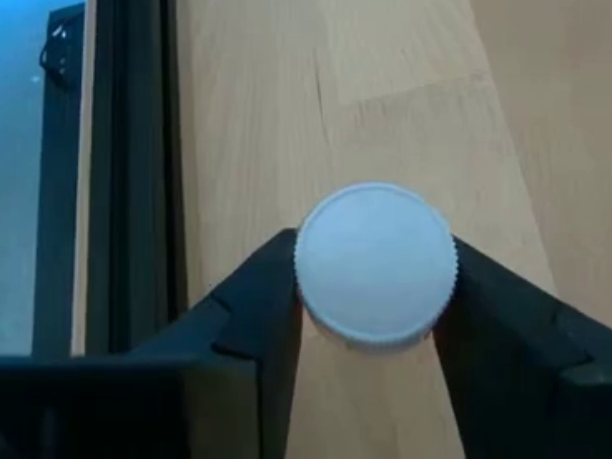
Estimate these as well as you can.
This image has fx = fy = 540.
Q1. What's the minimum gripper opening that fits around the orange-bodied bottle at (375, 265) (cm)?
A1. 2.6

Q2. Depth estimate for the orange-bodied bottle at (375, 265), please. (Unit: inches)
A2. 3.3

